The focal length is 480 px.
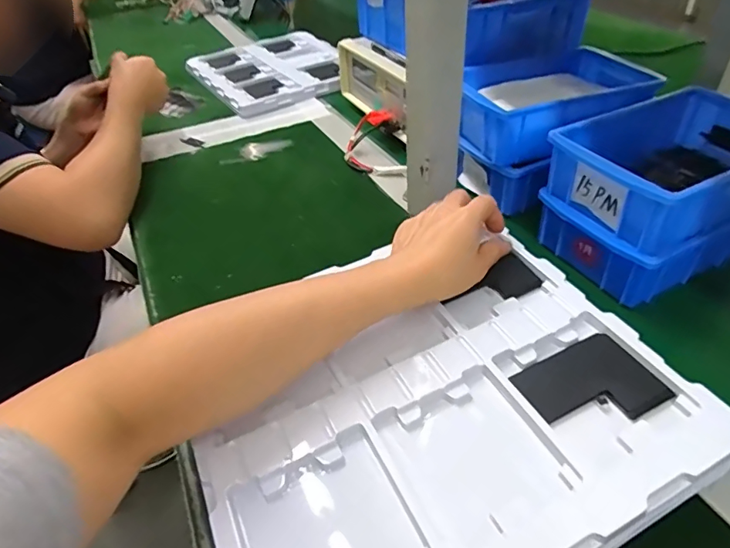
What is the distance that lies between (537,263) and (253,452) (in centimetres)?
27.9

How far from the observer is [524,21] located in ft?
1.90

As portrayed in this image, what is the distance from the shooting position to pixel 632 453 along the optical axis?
0.976 ft

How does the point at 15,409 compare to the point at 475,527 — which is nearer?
the point at 15,409

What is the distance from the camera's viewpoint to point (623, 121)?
48.0 cm

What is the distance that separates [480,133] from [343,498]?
1.271 ft

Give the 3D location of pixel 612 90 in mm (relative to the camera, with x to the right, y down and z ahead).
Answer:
(255, -189, 497)

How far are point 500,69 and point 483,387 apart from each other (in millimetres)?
409

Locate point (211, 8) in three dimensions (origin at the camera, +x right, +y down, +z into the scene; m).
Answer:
(-0.390, -0.675, 1.231)

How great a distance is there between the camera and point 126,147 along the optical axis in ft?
1.86

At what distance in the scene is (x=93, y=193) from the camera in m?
0.55

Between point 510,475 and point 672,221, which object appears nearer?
point 510,475

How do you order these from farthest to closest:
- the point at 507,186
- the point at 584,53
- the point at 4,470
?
the point at 584,53 > the point at 507,186 > the point at 4,470

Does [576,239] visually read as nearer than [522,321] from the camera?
No

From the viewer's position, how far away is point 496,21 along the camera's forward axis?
22.07 inches

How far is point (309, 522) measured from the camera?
0.954 ft

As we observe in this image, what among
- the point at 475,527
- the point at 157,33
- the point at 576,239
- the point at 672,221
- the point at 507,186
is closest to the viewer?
the point at 475,527

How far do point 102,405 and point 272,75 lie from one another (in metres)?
0.77

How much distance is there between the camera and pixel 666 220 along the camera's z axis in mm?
372

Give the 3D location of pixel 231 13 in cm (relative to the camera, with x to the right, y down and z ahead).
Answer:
(-32.4, -63.4, 117.5)

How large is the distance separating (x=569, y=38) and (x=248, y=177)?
1.472 ft

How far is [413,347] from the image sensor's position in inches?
14.77

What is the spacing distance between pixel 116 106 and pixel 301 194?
9.38 inches
